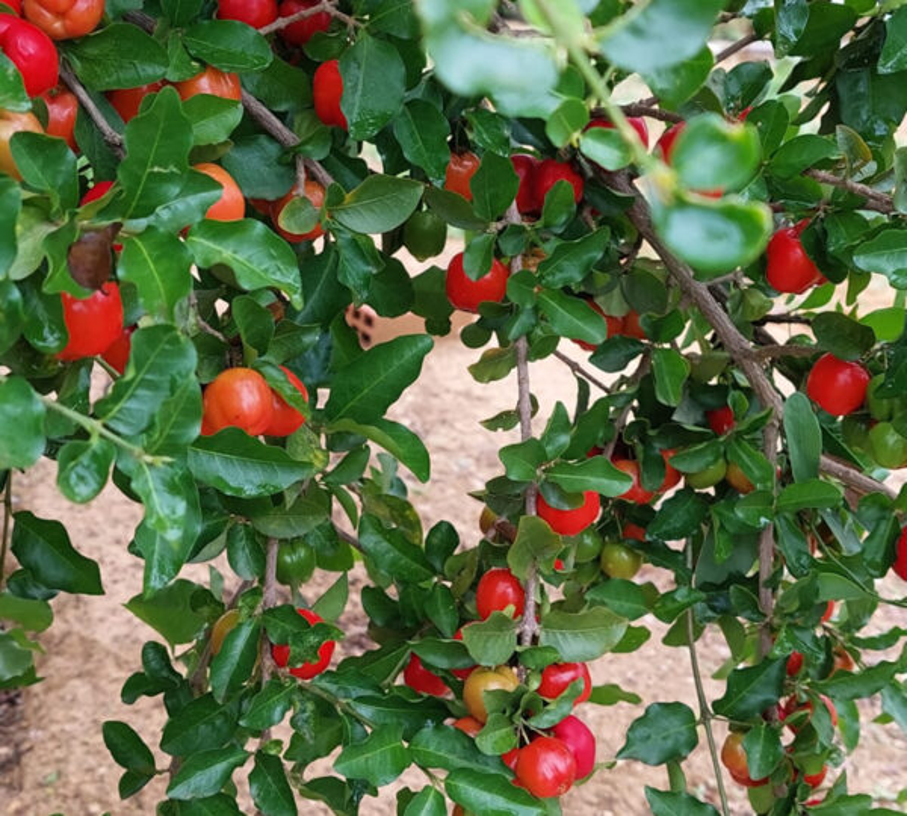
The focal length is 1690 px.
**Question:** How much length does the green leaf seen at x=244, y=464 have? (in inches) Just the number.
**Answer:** 1.5

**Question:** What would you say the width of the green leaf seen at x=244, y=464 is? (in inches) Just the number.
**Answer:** 0.8

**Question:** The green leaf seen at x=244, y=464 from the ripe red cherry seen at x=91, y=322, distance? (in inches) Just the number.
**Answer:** 3.0

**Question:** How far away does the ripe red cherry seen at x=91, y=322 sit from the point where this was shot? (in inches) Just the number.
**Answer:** 19.3

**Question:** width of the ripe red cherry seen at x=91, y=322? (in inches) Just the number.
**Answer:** 1.0

